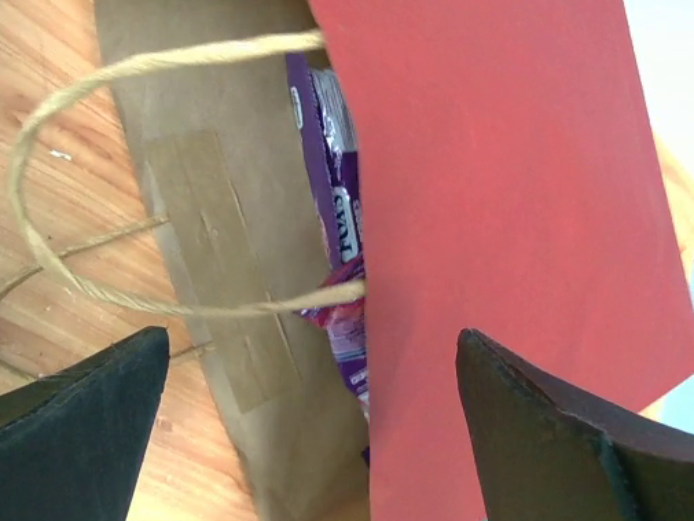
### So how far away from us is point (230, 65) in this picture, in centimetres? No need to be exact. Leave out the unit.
30

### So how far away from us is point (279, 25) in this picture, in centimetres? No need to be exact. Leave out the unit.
32

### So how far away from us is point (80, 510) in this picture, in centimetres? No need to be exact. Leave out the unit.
10

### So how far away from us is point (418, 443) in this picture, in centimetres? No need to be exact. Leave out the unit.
19

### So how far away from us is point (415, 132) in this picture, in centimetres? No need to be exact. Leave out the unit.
18

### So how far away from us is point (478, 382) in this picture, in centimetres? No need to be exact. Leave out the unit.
13

